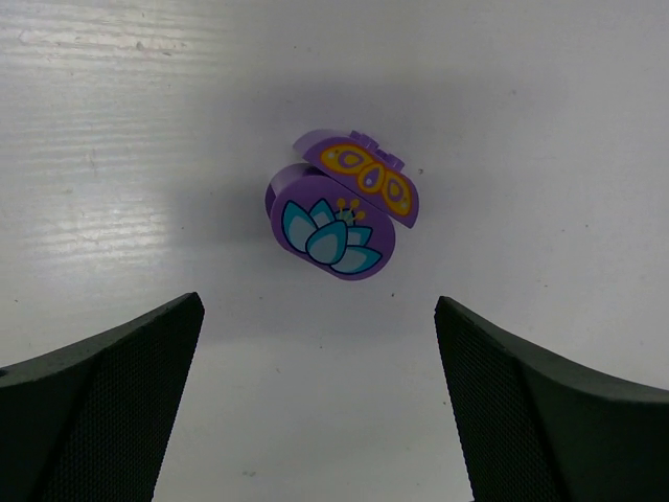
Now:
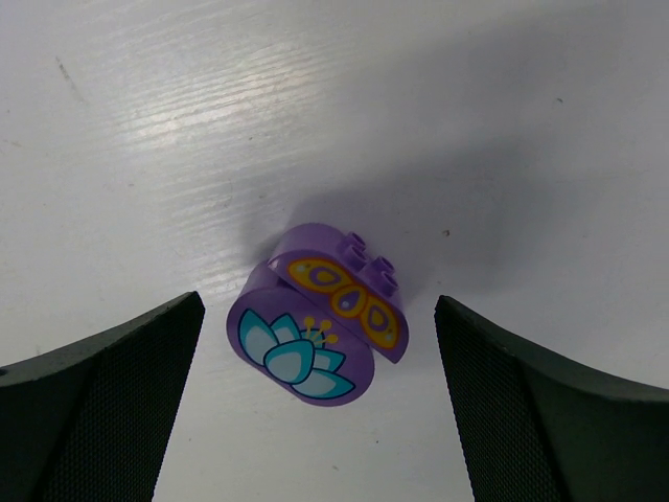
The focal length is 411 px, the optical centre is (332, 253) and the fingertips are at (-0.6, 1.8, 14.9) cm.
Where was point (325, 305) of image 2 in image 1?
[353, 185]
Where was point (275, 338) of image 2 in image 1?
[314, 224]
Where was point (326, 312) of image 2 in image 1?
[354, 191]
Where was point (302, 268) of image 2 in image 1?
[332, 154]
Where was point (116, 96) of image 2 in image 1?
out of view
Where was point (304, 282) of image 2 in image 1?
[335, 167]
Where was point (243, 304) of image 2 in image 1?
[284, 197]
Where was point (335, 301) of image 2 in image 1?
[360, 180]
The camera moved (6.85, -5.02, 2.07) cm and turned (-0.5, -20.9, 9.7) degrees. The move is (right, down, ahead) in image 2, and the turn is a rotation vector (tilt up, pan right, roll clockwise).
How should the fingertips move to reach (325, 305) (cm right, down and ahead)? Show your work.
Same point in image 1: (353, 185)
Lens distortion: small
Corrected for the turn = (353, 185) rotated by (0.5, 20.9, -9.7) degrees = (499, 159)
Parallax in x = 499 - 325 = 174 px
Pixels from centre = 499 - 332 = 167 px
Depth = (focal length * move right - pixels from centre * move ahead) / parallax = (411 * 6.85 - 167 * 2.07) / 174 = (2815.35 - 345.69) / 174 = 2469.66 / 174 = 14.2 cm
Right of the camera = (x - centre x) * depth / focal length = (325 - 332) * 14.2 / 411 = -0.2 cm
Down from the camera = (y - centre y) * depth / focal length = (305 - 253) * 14.2 / 411 = 1.8 cm
Offset = (right, down, depth) - fingertips = (-0.2, 1.8, 14.2) - (-0.6, 1.8, 14.9) = (0.4, 0.0, -0.7) cm
Between the fingers? yes
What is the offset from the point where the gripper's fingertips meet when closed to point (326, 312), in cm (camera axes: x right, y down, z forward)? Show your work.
Same point in image 1: (354, 191)
Lens distortion: small
Corrected for the turn = (354, 191) rotated by (0.5, 20.9, -9.7) degrees = (501, 165)
Parallax in x = 501 - 326 = 175 px
Pixels from centre = 501 - 332 = 169 px
Depth = (focal length * move right - pixels from centre * move ahead) / parallax = (411 * 6.85 - 169 * 2.07) / 175 = (2815.35 - 349.83) / 175 = 2465.52 / 175 = 14.1 cm
Right of the camera = (x - centre x) * depth / focal length = (326 - 332) * 14.1 / 411 = -0.2 cm
Down from the camera = (y - centre y) * depth / focal length = (312 - 253) * 14.1 / 411 = 2.0 cm
Offset = (right, down, depth) - fingertips = (-0.2, 2.0, 14.1) - (-0.6, 1.8, 14.9) = (0.4, 0.2, -0.8) cm
Between the fingers? yes
